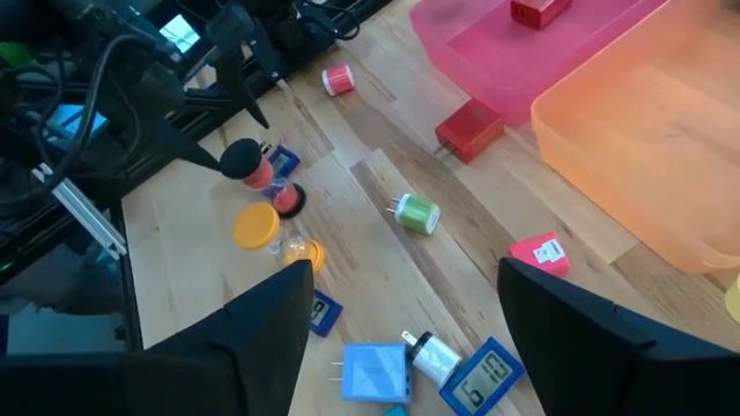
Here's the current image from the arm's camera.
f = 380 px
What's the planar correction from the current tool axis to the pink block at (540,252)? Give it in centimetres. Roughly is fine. right by 12, down by 8
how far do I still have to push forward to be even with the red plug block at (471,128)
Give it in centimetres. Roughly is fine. 29
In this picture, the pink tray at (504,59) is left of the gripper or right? right
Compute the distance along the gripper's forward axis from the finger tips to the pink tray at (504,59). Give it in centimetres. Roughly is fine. 38
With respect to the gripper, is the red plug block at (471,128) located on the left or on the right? right
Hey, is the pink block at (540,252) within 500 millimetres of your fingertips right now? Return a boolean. True
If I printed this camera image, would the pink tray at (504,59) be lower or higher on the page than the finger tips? Higher
